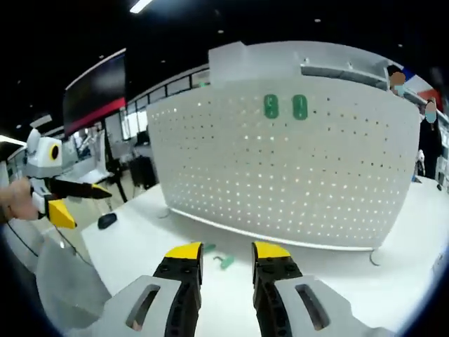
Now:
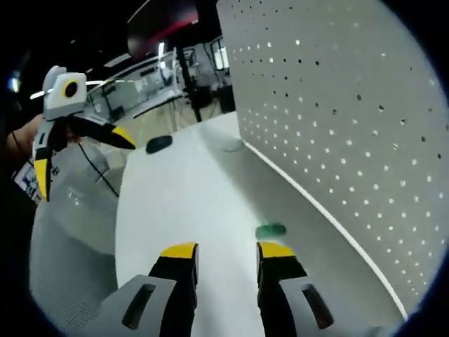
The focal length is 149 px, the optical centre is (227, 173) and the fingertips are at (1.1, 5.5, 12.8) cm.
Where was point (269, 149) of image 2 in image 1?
[196, 209]
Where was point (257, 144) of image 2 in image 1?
[183, 208]
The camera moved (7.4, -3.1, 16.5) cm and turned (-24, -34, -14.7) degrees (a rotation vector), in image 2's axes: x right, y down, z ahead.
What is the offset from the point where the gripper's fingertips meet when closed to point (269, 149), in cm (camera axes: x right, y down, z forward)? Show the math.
Same point in image 1: (196, 209)
Lens distortion: too large to triangulate
Depth by eye ≈ 28.0 cm
Right of the camera ≈ 8.3 cm
Down from the camera ≈ -4.7 cm
Offset = (right, down, depth) - fingertips = (8.3, -4.7, 28.0) - (1.1, 5.5, 12.8) = (7.2, -10.2, 15.2) cm
Between the fingers? no
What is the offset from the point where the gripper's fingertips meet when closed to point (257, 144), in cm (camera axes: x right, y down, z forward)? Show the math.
Same point in image 1: (183, 208)
Lens distortion: too large to triangulate
Depth by eye ≈ 31.8 cm
Right of the camera = (x - centre x) × depth / focal length = (257 - 227) × 31.8 / 149 = 6.4 cm
Down from the camera = (y - centre y) × depth / focal length = (144 - 173) × 31.8 / 149 = -6.2 cm
Offset = (right, down, depth) - fingertips = (6.4, -6.2, 31.8) - (1.1, 5.5, 12.8) = (5.3, -11.7, 19.0) cm
Between the fingers? no
